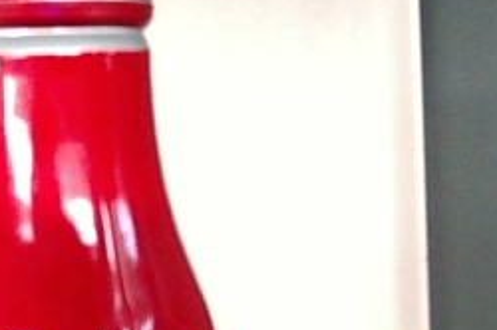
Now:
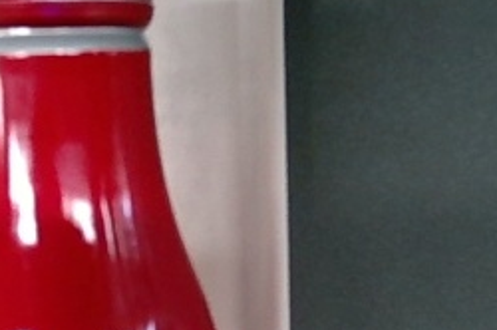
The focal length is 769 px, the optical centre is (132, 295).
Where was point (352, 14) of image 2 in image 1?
out of view
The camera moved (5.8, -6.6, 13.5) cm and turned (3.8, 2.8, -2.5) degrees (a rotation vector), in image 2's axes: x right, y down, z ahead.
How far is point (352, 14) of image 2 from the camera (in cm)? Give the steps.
Same point in image 1: out of view, so can't triangulate
Estimated depth ≈ 16.5 cm
